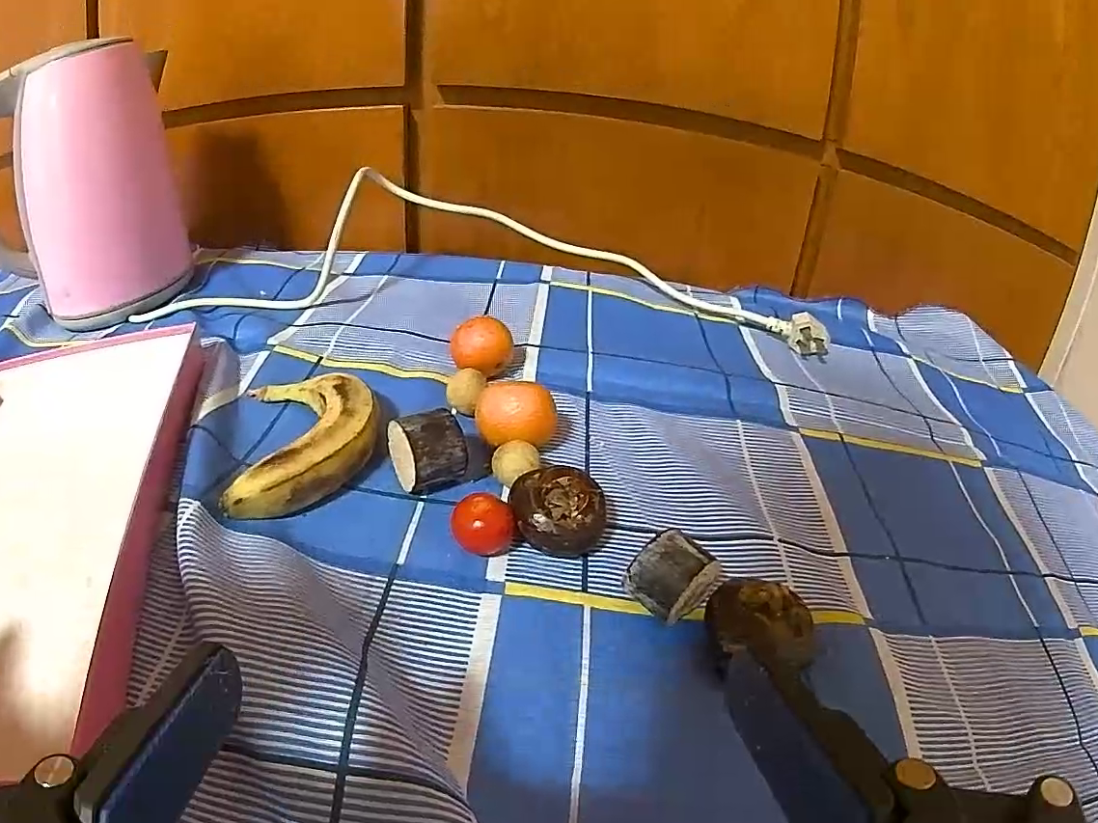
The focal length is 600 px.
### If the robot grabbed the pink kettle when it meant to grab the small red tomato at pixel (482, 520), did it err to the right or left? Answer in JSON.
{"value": "left"}

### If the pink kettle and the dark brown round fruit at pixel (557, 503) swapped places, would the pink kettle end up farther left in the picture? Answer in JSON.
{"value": "no"}

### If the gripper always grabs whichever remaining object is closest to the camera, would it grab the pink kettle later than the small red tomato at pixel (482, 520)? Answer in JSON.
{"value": "yes"}

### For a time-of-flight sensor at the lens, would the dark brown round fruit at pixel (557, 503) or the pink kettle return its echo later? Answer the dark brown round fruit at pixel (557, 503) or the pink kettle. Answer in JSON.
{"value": "the pink kettle"}

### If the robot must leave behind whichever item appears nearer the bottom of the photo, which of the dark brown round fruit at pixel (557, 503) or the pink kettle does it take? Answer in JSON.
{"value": "the pink kettle"}

